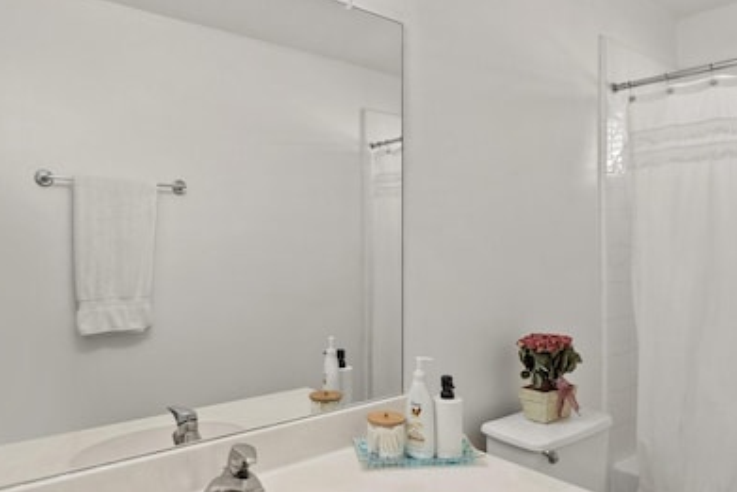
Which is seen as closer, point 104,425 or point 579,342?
point 104,425

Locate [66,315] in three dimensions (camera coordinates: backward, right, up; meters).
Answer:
(-1.09, -0.57, -0.13)

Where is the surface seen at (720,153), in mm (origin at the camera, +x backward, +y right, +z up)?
(-2086, 1201, 319)

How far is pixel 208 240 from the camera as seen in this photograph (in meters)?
1.27

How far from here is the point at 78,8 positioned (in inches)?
42.3

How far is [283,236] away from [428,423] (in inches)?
21.5

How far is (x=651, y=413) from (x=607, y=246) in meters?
0.63

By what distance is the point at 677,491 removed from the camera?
2.17 meters

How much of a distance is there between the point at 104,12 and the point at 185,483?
3.08 ft

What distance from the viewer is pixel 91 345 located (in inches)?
43.7

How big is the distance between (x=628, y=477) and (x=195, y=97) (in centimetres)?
209

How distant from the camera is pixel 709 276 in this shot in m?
2.13

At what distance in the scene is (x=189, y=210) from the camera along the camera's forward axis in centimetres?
124

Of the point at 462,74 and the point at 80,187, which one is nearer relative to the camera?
the point at 80,187

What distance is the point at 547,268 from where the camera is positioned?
2.09 meters

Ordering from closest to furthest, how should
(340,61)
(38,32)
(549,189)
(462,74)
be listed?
(38,32), (340,61), (462,74), (549,189)

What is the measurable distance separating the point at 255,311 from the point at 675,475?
5.58 ft

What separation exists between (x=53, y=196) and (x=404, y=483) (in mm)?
899

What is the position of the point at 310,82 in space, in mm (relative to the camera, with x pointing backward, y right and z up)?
(-1434, -146, 403)

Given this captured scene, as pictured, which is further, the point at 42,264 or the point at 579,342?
the point at 579,342

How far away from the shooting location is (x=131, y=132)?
115 centimetres

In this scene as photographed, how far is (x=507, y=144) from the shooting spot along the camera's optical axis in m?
1.92

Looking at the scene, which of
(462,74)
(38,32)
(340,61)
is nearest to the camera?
(38,32)
